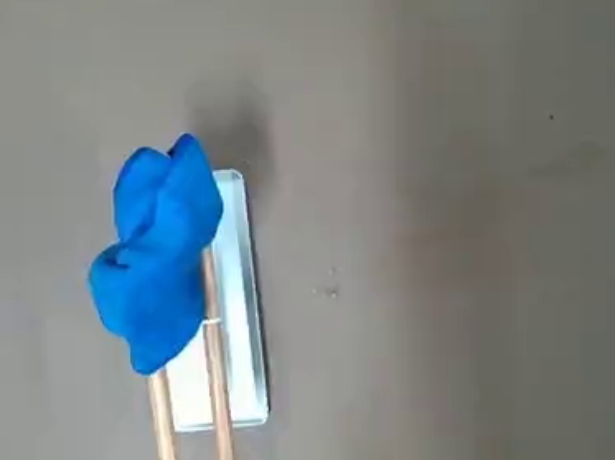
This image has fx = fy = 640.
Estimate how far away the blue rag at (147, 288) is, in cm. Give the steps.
Real size ≈ 16.1 cm
Edges: (133, 368), (172, 149)
Size in the image = √((172 - 133)² + (368 - 149)²) = 222 px
Distance from the camera = focal length · real size / size in the image = 640 · 16.1 / 222 = 46.4 cm
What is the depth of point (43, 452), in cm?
62.5
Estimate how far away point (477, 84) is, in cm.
57.8
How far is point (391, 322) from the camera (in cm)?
60.4
